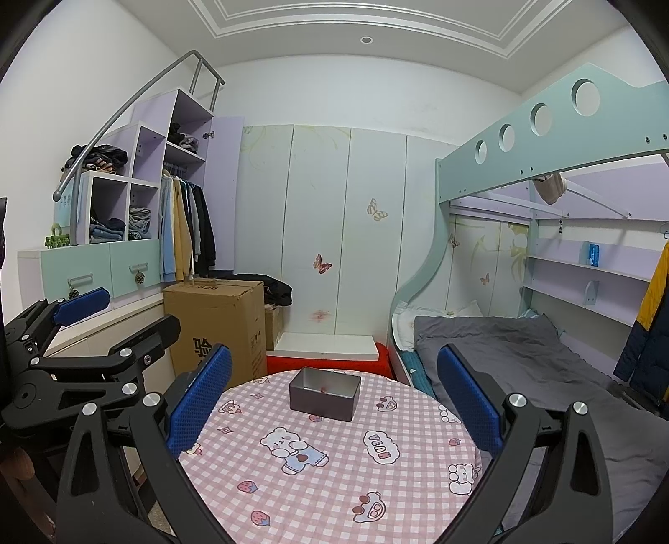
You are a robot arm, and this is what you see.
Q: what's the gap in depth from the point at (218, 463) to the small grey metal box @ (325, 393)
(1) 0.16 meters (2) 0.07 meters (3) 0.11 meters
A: 1
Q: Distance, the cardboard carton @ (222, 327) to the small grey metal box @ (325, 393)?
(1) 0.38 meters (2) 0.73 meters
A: 2
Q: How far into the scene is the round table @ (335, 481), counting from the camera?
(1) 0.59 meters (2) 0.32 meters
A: 2
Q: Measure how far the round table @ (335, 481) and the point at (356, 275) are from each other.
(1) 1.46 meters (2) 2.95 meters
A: 1
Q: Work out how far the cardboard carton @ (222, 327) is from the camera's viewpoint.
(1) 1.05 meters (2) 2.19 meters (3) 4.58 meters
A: 1
